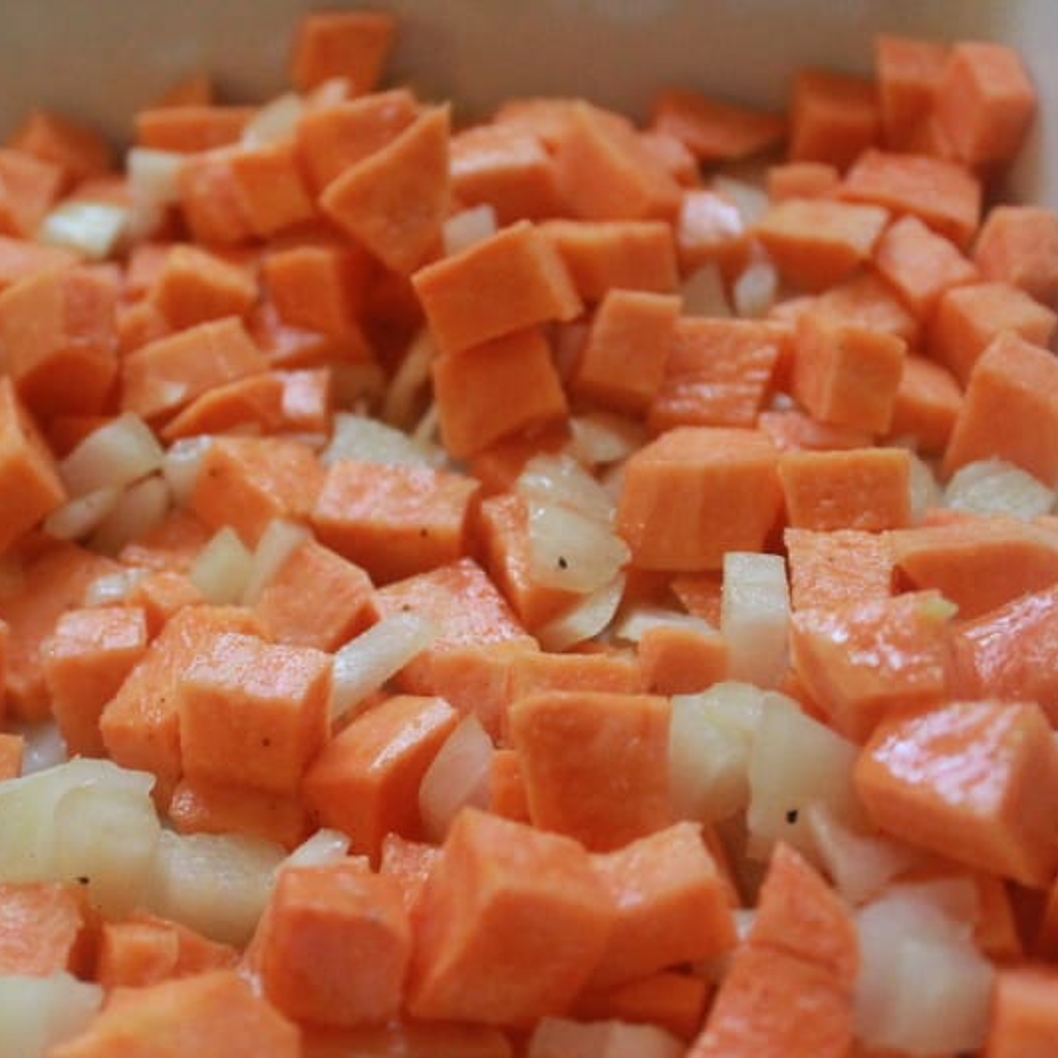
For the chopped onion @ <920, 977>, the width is 1.4 cm.
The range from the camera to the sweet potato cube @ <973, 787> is 23.4 cm.
